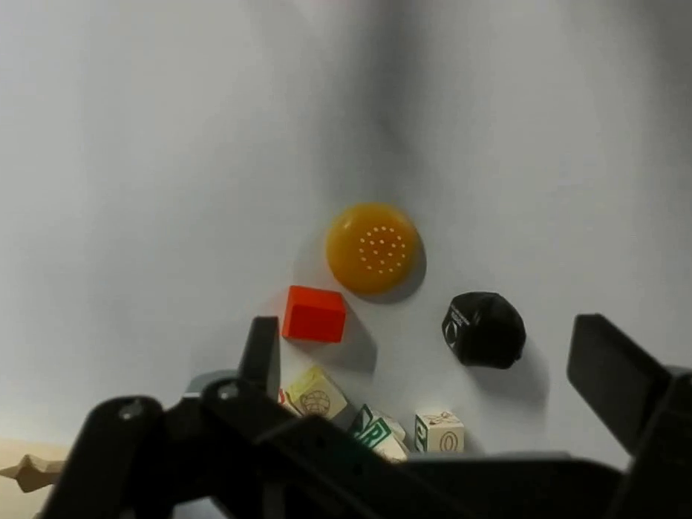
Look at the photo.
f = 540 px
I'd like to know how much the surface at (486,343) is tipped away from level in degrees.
18°
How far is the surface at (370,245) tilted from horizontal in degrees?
3°
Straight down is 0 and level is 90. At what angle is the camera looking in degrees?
13°
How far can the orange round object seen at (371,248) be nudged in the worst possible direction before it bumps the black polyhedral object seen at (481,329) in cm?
4 centimetres
